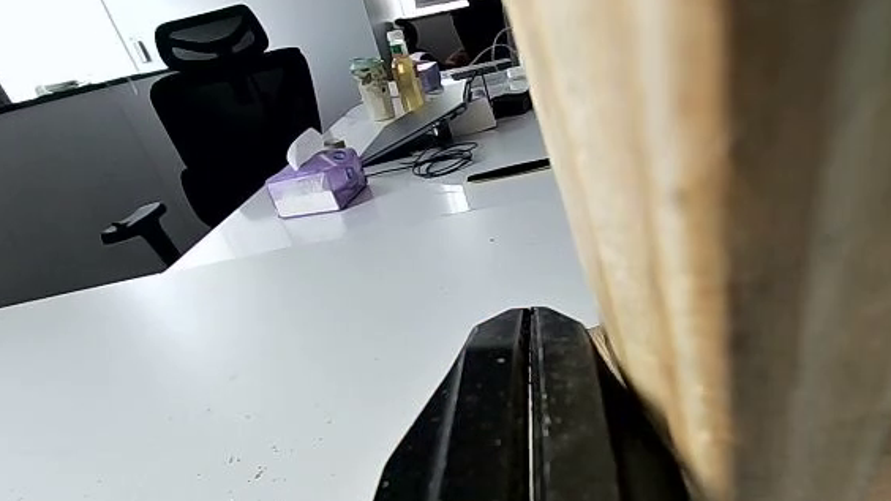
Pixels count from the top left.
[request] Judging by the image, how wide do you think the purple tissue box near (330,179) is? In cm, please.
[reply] ~7.7 cm
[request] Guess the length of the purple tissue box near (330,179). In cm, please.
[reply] ~14.0 cm
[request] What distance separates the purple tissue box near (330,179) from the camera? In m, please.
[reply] ~0.687 m
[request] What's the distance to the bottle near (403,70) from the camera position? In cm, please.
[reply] ~117.1 cm
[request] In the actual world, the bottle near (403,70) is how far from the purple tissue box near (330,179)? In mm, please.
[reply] ~614 mm
